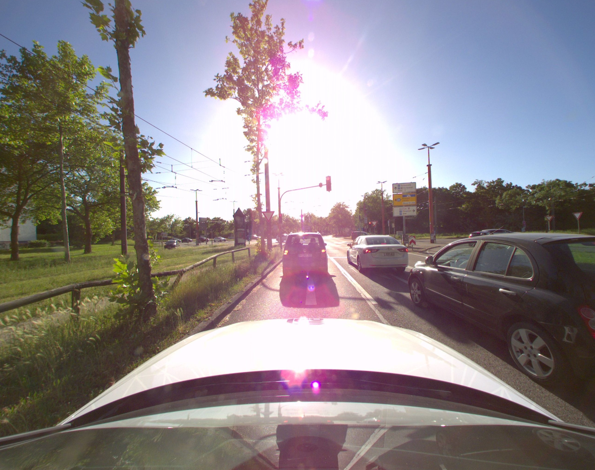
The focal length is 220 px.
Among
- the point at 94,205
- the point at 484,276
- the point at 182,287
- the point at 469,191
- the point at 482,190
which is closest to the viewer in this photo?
the point at 484,276

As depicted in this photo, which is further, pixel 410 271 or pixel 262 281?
pixel 262 281

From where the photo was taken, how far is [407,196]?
21793mm

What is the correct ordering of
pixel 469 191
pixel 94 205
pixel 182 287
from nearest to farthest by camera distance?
pixel 182 287
pixel 94 205
pixel 469 191

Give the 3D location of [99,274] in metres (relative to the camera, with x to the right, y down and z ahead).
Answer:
(-7.59, 1.51, 8.80)

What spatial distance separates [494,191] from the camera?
57.9 meters

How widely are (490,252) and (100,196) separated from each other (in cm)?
3324

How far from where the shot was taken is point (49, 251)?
103 feet

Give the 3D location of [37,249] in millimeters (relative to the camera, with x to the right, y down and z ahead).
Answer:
(-36975, 1962, 32805)

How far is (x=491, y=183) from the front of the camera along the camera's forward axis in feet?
198

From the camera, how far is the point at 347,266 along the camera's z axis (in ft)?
34.5

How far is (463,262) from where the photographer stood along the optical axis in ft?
12.0

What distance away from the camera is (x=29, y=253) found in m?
28.6

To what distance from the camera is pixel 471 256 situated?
3.31 meters

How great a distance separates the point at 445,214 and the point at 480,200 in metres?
10.0

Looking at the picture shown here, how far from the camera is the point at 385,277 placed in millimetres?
7583

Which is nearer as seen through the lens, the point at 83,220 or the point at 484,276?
the point at 484,276

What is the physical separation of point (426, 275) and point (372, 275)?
3.93 metres

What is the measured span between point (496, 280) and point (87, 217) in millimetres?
37167

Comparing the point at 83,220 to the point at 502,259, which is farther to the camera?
the point at 83,220

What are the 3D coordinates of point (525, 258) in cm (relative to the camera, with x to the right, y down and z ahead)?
(262, 26, 253)

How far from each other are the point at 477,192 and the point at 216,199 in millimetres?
70682

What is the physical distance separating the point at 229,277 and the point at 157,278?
3.41m
